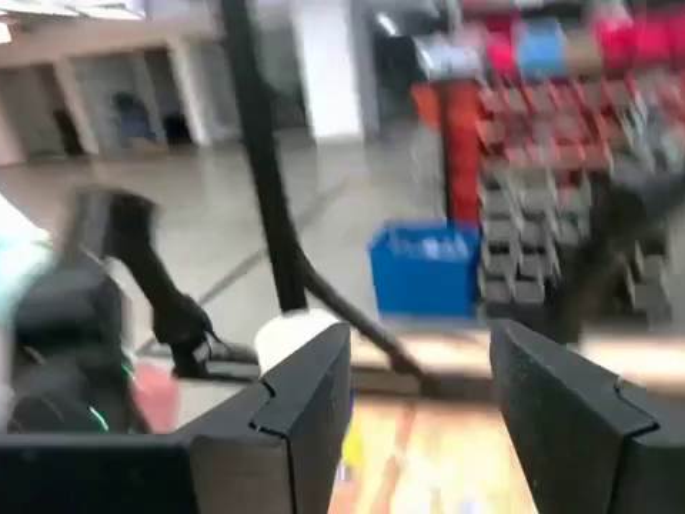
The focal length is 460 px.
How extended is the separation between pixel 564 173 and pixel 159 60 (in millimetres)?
5048

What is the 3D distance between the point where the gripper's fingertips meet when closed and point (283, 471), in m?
0.06

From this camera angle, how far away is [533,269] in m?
2.17

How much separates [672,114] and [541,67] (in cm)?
56.0

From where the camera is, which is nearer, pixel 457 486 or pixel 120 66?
pixel 457 486

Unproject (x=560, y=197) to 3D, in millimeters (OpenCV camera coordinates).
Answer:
(987, -268, 2022)

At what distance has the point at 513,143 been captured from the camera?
2078 mm

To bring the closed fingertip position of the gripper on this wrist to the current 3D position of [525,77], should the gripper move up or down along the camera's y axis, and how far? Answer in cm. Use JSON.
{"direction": "up", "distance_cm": 78.4}

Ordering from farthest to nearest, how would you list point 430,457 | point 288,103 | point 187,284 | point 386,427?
point 288,103
point 187,284
point 386,427
point 430,457

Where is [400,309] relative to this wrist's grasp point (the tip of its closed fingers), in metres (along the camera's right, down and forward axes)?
(0.292, 0.257, 2.320)

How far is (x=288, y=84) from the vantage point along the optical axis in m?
5.84

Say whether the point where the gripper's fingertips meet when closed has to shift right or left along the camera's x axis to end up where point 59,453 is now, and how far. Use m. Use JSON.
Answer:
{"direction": "left", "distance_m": 0.040}

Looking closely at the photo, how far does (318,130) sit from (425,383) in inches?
216.96

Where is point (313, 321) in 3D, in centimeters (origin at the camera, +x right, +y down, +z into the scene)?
(-3.5, 8.1, 57.9)

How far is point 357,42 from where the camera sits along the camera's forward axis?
5.53m

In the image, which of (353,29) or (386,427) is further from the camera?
(353,29)

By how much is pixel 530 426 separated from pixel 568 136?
2172 millimetres

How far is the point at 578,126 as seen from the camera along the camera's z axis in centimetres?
191.9

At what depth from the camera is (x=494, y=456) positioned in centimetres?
59.9

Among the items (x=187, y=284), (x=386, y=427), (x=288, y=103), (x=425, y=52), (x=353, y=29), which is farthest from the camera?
(x=288, y=103)

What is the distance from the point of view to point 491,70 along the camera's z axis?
2002 mm

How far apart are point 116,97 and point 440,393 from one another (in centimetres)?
602.2

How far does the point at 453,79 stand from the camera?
238.1 cm

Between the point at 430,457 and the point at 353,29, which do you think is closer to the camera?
the point at 430,457

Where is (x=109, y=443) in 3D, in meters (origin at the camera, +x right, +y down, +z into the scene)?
(-0.018, 0.014, 0.036)

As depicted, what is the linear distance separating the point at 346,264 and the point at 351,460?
253.5 cm

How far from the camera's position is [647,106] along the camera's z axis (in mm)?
1765
